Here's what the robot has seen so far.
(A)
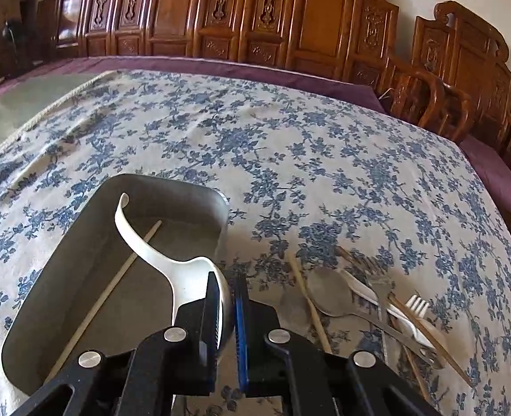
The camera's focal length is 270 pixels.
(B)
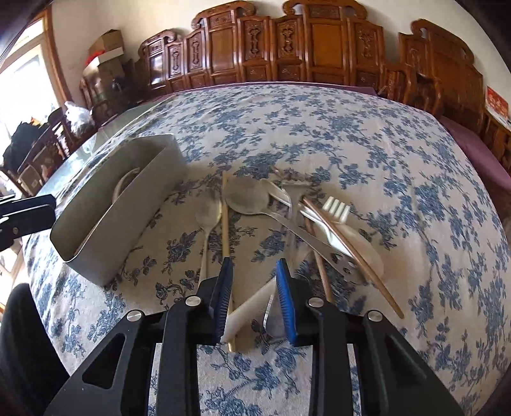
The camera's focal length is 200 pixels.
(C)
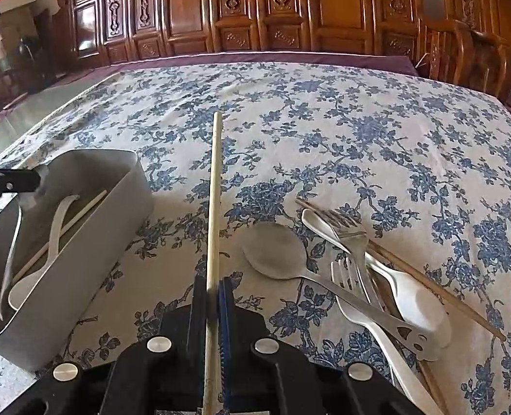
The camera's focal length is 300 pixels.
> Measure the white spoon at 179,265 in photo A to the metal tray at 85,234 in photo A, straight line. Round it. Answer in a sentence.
The distance is about 12 centimetres.
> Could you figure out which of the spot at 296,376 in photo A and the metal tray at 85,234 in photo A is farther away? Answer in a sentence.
The metal tray at 85,234 in photo A is the more distant one.
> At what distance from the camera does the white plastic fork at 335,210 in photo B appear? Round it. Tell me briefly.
Around 16 centimetres.
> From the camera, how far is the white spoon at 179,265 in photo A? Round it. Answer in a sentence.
Its depth is about 14 centimetres.
